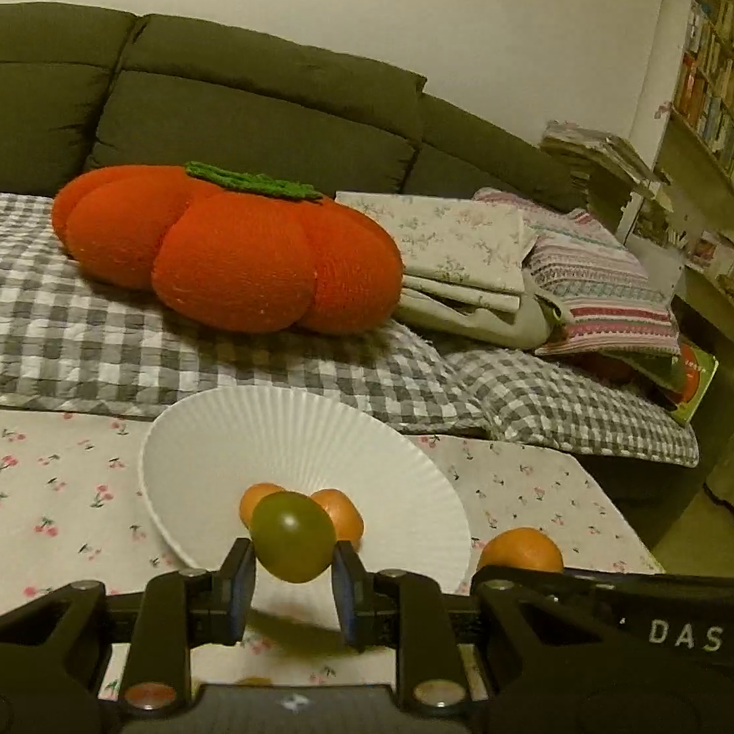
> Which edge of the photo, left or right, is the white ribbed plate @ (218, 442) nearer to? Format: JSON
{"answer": "left"}
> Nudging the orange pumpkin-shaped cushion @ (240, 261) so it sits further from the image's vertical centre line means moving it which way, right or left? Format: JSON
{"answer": "left"}
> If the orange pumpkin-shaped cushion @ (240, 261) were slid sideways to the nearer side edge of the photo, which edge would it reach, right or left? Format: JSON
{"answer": "left"}
